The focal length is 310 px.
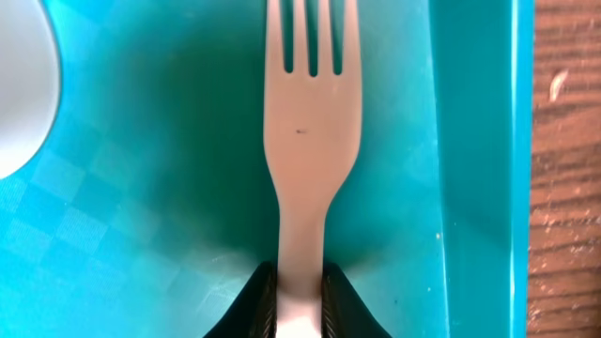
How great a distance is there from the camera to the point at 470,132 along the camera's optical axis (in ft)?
0.260

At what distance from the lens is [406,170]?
0.089 meters

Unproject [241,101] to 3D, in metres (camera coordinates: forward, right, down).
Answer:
(0.082, -0.015, -0.018)

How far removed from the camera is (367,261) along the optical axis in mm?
97

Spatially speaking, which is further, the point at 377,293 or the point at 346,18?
the point at 377,293

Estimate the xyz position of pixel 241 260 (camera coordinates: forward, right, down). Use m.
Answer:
(0.096, -0.018, 0.029)

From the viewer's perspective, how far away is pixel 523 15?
0.064m

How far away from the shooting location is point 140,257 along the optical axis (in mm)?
95

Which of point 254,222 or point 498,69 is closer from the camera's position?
point 498,69

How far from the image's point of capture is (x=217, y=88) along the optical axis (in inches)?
3.20

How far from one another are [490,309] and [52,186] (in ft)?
0.442

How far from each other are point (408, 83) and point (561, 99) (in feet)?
0.151

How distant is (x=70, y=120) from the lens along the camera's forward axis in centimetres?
8.3

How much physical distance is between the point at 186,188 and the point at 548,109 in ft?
0.355

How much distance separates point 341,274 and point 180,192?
5.2cm

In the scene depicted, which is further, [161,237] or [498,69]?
[161,237]

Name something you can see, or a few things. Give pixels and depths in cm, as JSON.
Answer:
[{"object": "fork", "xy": [311, 131], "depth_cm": 8.2}]

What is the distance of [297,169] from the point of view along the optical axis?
0.084m
